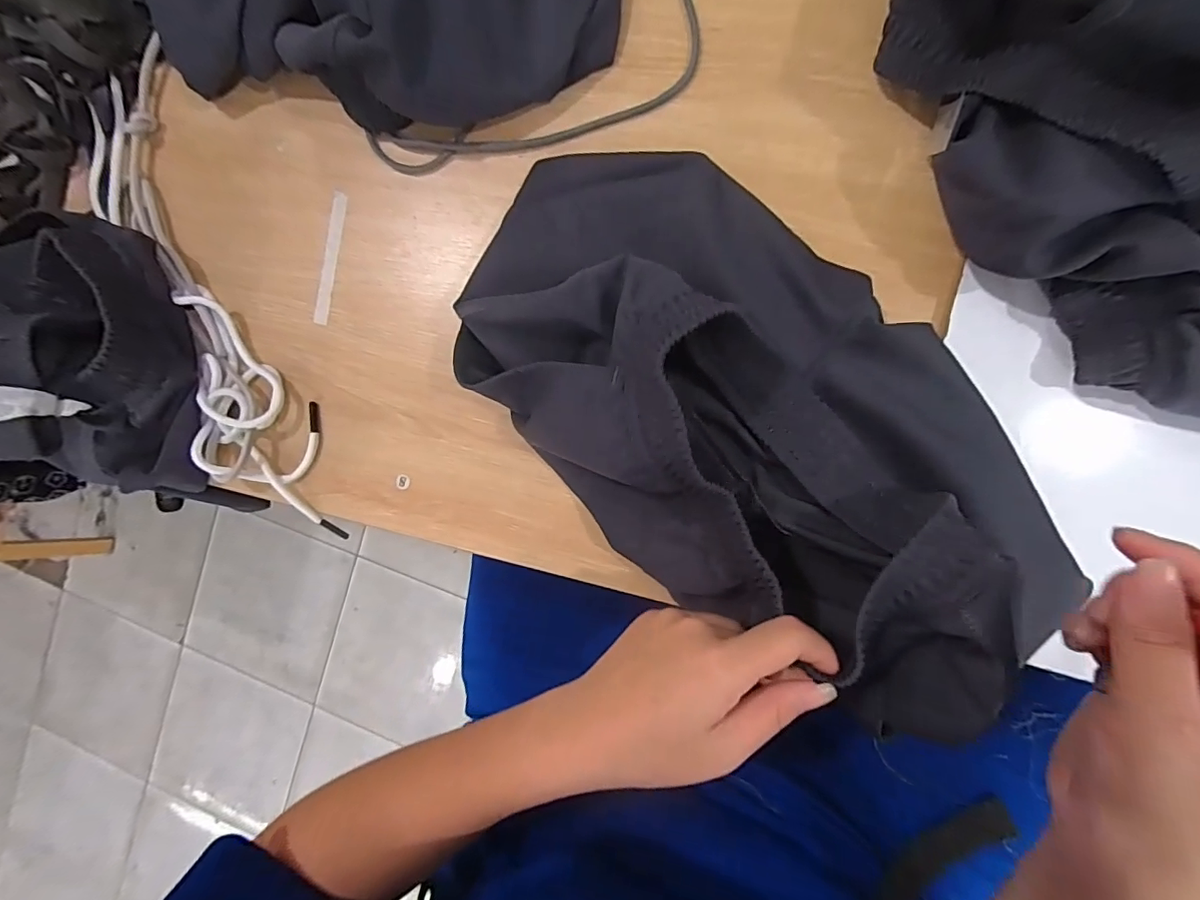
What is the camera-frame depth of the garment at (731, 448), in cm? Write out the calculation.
Edge pixels: (503, 220), (1057, 632)
Real size across the line of sight ~ 38.9 cm
Size in pixels = sqrt((1057 - 503)**2 + (632 - 220)**2) = 690 px
Focal length ~ 510 px
Depth = focal length * real size / size in pixels = 510 * 38.9 / 690 = 28.8 cm
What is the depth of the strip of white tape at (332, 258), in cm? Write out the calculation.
Edge pixels: (341, 192), (319, 325)
Real size across the line of sight ~ 10.3 cm
Size in pixels = sqrt((341 - 319)**2 + (325 - 192)**2) = 135 px
Depth = focal length * real size / size in pixels = 510 * 10.3 / 135 = 38.9 cm
